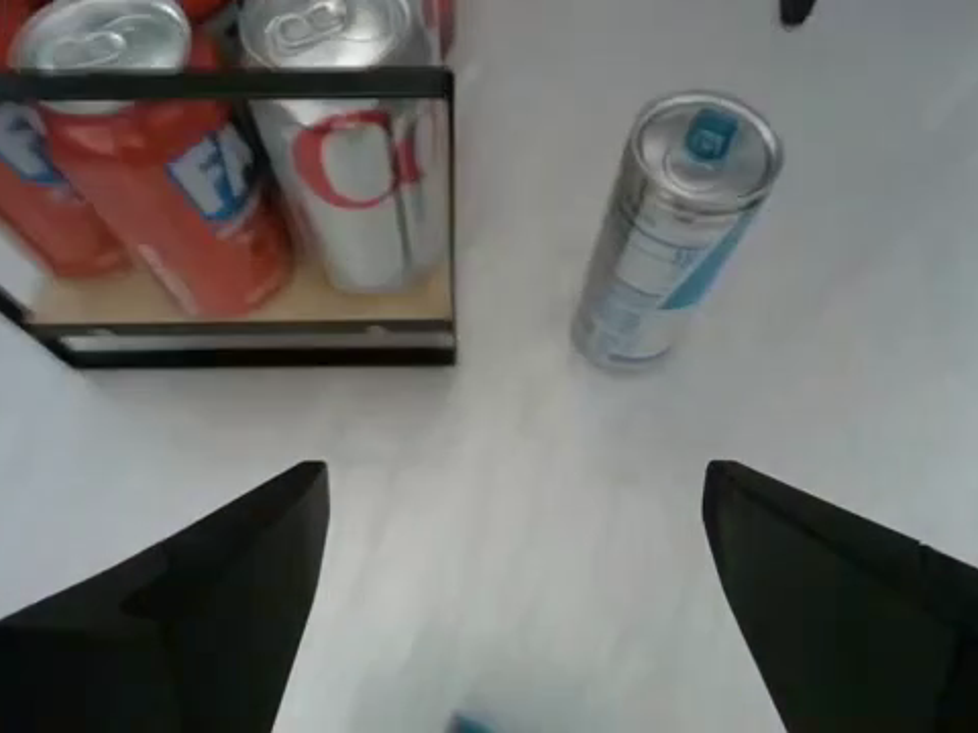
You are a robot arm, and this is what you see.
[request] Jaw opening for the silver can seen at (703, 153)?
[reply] From the image, the width of the silver can seen at (703, 153) is estimated at 0.05 meters.
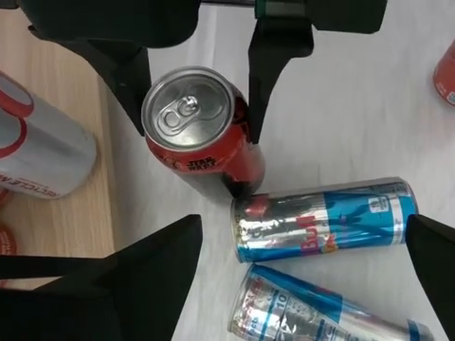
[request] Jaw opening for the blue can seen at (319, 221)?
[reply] From the image, the width of the blue can seen at (319, 221) is estimated at 0.05 meters.
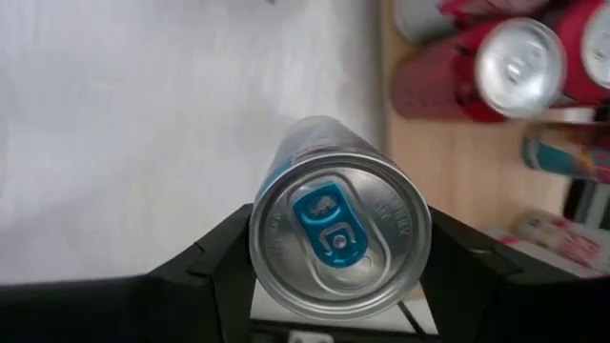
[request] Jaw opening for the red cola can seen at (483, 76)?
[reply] From the image, the width of the red cola can seen at (483, 76) is estimated at 0.06 meters.
